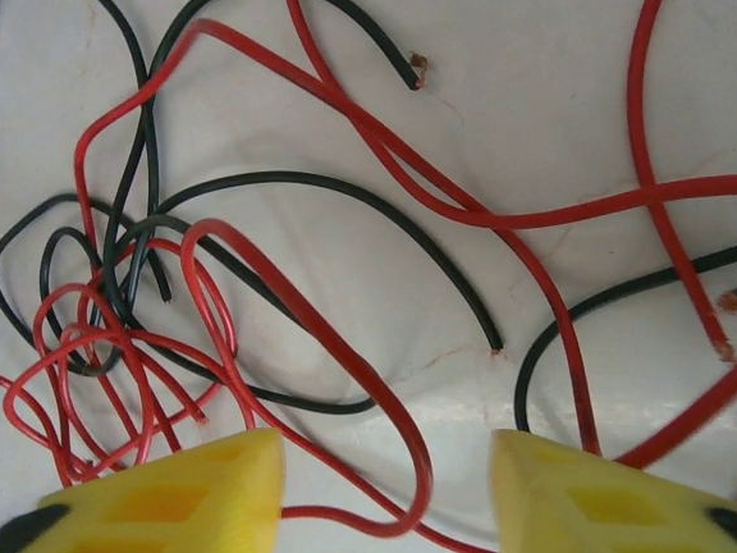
> Range to the surface at (440, 173)?
12.6 cm.
> Give an estimate of the distance between the surface at (366, 298) and the surface at (302, 119).
5.4 cm.
> What's the camera's distance to the surface at (172, 183)?
16.7 cm.
> How far into the scene is the surface at (257, 316), counting from the camera?
16.5 cm.
